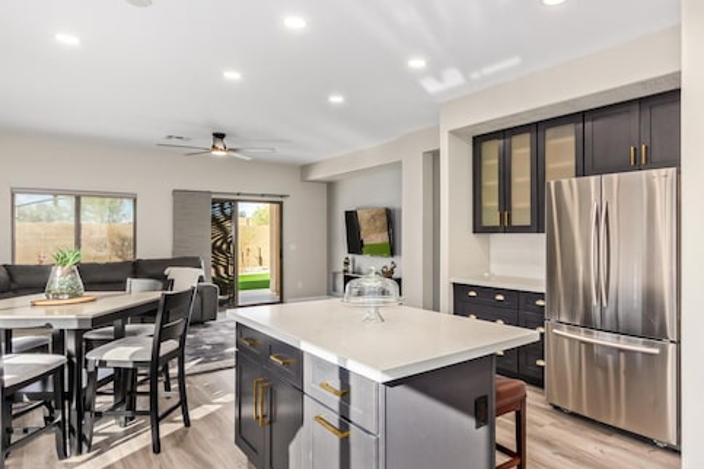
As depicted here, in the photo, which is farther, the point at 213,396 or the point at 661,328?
the point at 213,396

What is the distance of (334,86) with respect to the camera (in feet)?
14.1

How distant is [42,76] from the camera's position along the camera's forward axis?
4215 millimetres

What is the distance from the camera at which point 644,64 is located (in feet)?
9.39

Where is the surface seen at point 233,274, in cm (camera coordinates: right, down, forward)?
(-217, 75, 876)

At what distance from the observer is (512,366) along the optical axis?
12.9ft

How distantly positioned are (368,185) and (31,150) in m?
5.02

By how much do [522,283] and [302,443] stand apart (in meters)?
2.67

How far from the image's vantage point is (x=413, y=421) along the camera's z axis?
159 cm

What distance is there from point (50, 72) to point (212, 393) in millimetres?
3016

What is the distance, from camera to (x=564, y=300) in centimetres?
319

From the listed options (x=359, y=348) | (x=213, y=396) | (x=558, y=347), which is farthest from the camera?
(x=213, y=396)

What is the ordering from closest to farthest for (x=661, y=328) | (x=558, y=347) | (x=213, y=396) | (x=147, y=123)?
(x=661, y=328) < (x=558, y=347) < (x=213, y=396) < (x=147, y=123)

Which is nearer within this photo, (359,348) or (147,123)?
(359,348)

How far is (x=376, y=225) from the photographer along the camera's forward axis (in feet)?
25.0

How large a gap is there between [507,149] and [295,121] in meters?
2.67

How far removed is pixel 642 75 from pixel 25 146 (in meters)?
7.74

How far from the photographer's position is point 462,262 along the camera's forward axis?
14.8 feet

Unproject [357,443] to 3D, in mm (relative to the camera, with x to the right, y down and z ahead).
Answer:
(26, 742, 1614)

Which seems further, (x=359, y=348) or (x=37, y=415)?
(x=37, y=415)

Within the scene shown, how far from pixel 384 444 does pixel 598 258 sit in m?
2.20

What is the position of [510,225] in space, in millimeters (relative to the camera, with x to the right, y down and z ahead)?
(1501, -89, 4148)

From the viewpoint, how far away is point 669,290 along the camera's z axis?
2579mm
